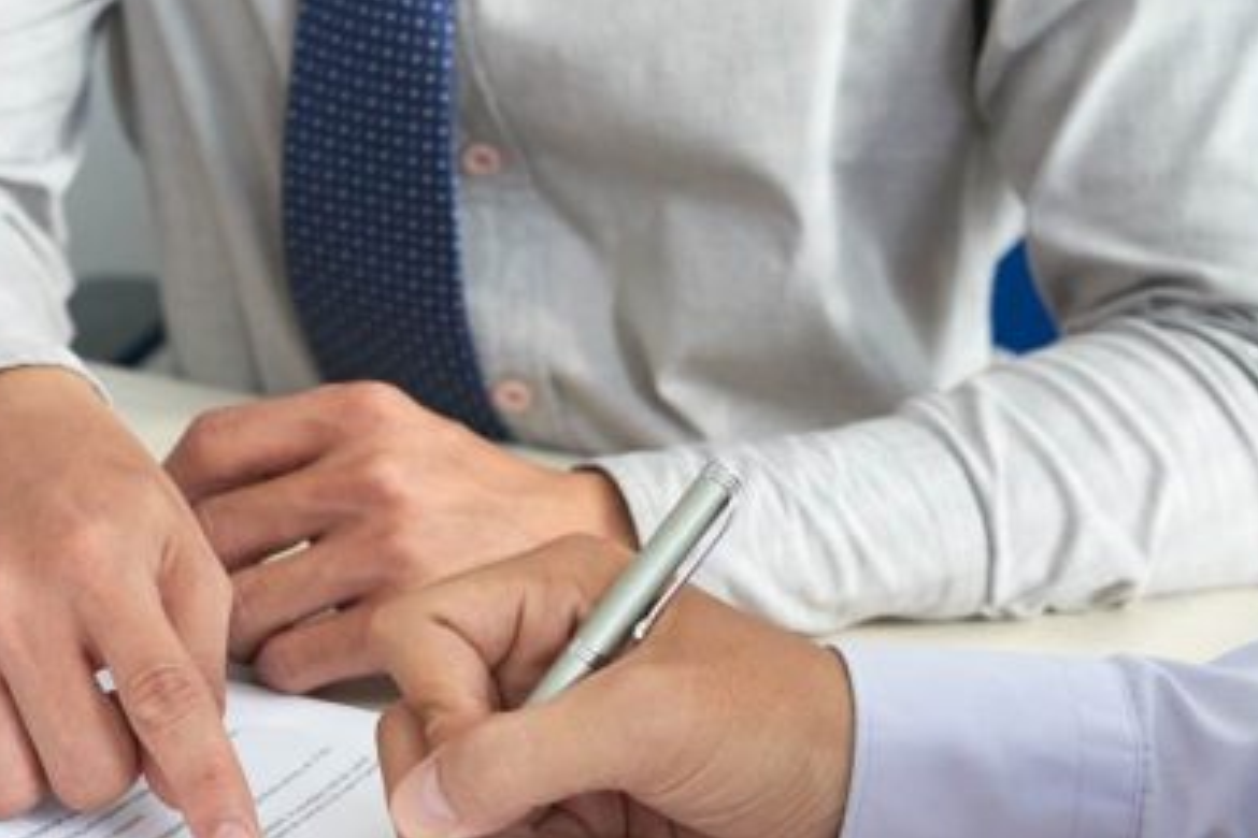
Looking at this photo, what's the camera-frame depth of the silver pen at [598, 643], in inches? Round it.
36 in
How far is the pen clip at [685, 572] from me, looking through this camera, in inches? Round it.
36 in
